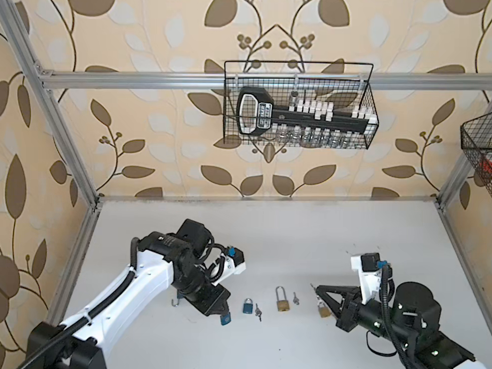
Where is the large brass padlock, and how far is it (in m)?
(283, 305), 0.973 m
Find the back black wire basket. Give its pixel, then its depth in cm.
(333, 106), 83.0 cm
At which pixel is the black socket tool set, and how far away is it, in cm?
(303, 122), 85.4 cm
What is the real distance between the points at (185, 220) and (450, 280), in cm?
78.1
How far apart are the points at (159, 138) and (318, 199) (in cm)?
55.3
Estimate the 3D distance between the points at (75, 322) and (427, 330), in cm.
52.9
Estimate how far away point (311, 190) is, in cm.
124.6
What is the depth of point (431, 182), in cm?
122.5
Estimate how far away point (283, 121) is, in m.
0.874
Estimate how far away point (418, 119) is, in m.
1.038
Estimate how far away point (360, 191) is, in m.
1.253
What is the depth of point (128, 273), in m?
0.533
